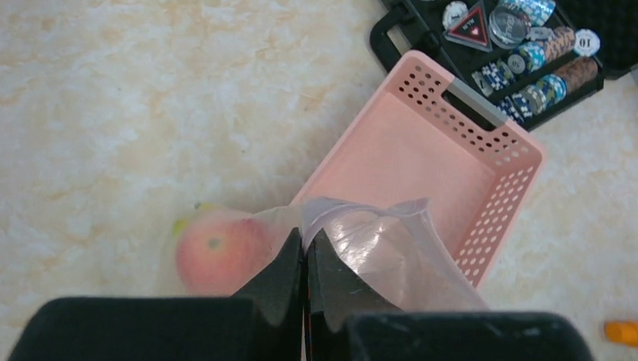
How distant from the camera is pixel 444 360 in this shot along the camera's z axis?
0.101 ft

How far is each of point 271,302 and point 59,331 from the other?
5.0 cm

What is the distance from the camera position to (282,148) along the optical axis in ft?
1.599

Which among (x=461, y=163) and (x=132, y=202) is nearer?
(x=132, y=202)

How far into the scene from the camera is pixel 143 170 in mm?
445

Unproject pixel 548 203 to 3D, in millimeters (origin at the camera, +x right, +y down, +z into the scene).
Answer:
(320, 32, 547)

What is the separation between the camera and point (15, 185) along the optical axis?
0.412m

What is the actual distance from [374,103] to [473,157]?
0.161 meters

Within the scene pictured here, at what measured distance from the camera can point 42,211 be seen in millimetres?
411

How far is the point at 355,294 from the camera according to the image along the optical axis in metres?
0.085

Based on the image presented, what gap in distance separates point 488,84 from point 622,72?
20.6 centimetres

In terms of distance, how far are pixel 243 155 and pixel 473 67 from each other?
326 millimetres

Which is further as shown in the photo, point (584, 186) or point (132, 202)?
point (584, 186)

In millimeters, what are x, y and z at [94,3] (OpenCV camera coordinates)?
(-288, -228, 489)

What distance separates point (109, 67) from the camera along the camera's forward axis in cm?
47.0

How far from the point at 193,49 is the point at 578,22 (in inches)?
21.66

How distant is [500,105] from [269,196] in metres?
0.321

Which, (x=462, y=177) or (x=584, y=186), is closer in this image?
(x=462, y=177)

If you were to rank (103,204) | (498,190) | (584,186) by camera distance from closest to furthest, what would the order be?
(103,204)
(498,190)
(584,186)

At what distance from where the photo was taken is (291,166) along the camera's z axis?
0.483 m

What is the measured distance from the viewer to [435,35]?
1.698ft

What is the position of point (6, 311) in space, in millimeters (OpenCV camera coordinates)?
(-316, 132, 378)

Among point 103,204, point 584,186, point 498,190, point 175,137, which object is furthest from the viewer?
point 584,186
